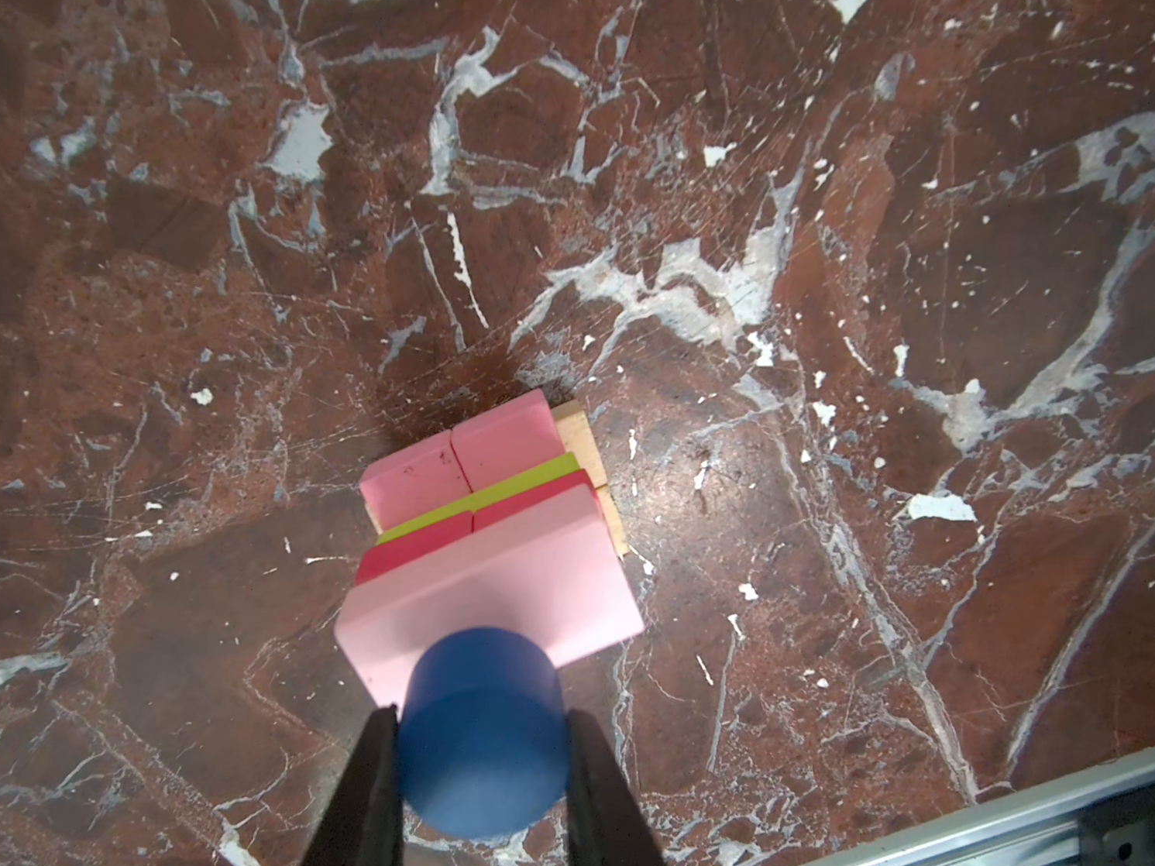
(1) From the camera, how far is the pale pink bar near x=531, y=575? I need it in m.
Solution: About 0.106 m from the camera.
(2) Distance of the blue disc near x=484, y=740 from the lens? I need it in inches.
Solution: Roughly 3.3 in from the viewpoint.
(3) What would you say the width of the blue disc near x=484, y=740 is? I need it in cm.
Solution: Something like 2.8 cm.
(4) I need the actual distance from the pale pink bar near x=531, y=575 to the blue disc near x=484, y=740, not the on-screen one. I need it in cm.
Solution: Around 3.2 cm.
